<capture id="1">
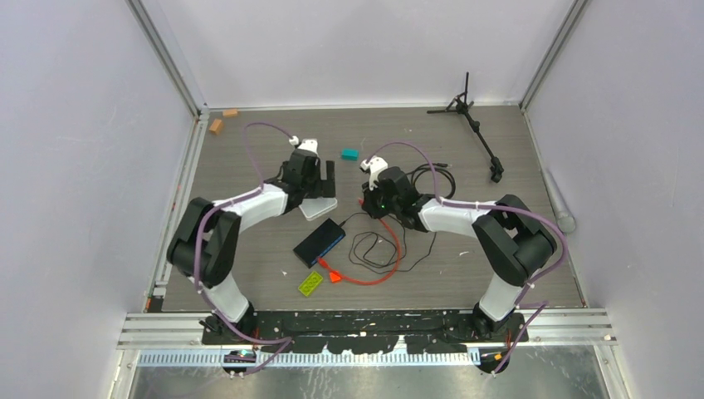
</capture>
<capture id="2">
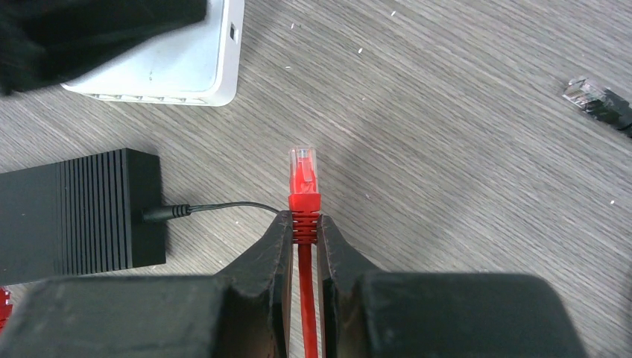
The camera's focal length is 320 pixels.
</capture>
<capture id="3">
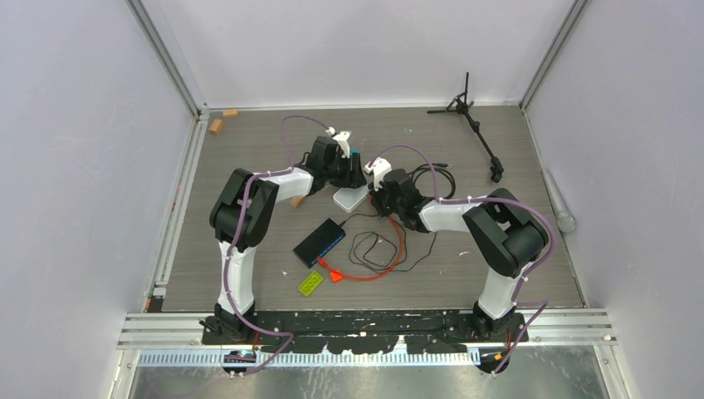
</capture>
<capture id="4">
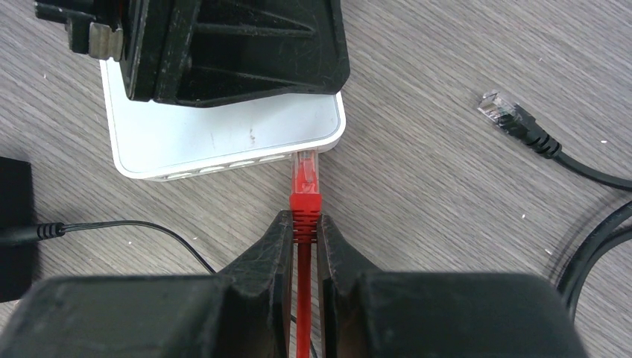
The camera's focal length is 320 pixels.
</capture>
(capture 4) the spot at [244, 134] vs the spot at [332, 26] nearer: the spot at [332, 26]
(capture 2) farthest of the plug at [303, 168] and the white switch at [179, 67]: the white switch
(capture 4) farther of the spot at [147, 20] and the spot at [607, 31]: the spot at [607, 31]
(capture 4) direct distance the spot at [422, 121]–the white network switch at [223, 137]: 0.099 m
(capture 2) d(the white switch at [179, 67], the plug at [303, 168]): 0.095 m
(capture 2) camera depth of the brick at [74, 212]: 0.179 m
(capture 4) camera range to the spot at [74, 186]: 0.161 m
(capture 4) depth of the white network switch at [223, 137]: 0.142 m
